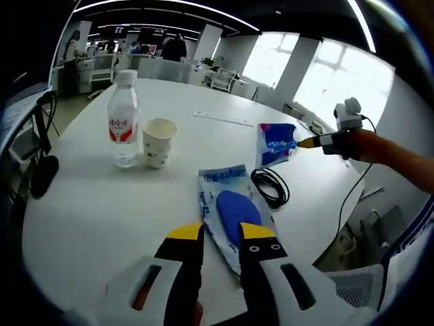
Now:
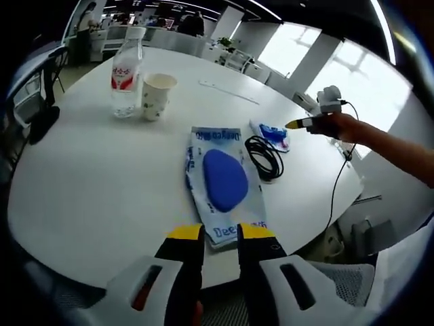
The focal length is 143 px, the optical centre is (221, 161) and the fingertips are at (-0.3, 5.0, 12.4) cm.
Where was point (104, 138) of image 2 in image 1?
[112, 193]
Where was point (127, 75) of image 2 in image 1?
[126, 127]
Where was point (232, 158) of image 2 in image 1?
[242, 196]
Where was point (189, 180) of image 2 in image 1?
[208, 227]
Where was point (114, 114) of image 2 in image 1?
[117, 164]
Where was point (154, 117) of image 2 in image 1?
[160, 164]
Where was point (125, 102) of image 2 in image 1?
[127, 151]
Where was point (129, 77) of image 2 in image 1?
[128, 129]
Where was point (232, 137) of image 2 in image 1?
[239, 174]
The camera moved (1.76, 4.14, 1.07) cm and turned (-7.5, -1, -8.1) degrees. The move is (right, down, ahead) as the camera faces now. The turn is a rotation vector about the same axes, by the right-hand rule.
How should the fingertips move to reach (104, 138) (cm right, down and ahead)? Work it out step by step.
Match in image 1: (112, 193)
Lens distortion: too large to triangulate
Depth by eye ≈ 17.7 cm
Right of the camera ≈ -19.4 cm
Down from the camera ≈ -3.8 cm
Offset = (right, down, depth) − fingertips = (-19.4, -3.8, 17.7) − (-0.3, 5.0, 12.4) = (-19.1, -8.8, 5.3) cm
Between the fingers? no
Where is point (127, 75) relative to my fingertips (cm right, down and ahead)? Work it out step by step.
Match in image 1: (126, 127)
Lens distortion: too large to triangulate
Depth by eye ≈ 16.1 cm
Right of the camera ≈ -14.9 cm
Down from the camera ≈ -13.7 cm
Offset = (right, down, depth) − fingertips = (-14.9, -13.7, 16.1) − (-0.3, 5.0, 12.4) = (-14.6, -18.7, 3.7) cm
Between the fingers? no
